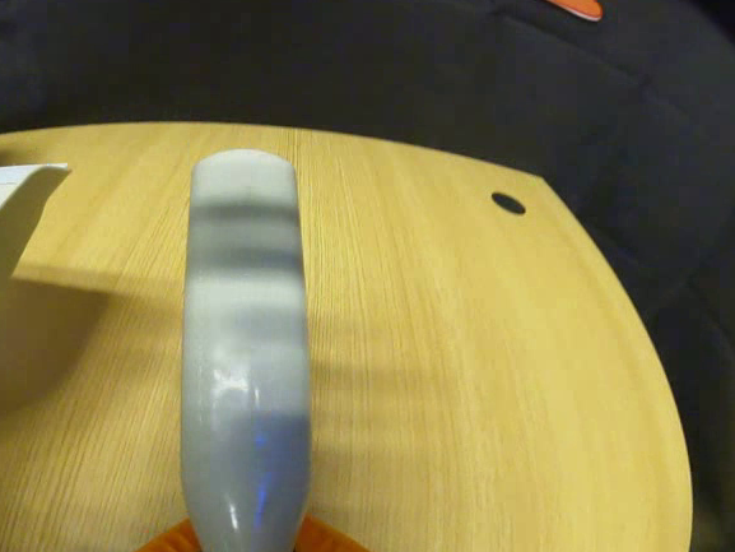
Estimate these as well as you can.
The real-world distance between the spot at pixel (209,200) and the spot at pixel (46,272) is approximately one hundred seventy-seven millimetres.
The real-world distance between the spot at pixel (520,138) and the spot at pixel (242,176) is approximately five hundred six millimetres.
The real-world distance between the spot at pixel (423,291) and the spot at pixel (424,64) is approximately three hundred thirty-nine millimetres.
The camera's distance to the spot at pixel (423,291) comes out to two hundred eighty millimetres.
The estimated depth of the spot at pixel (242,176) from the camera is one hundred twenty-four millimetres.
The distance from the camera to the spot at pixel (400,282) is two hundred eighty-one millimetres.
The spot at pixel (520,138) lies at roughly five hundred twenty-one millimetres from the camera.
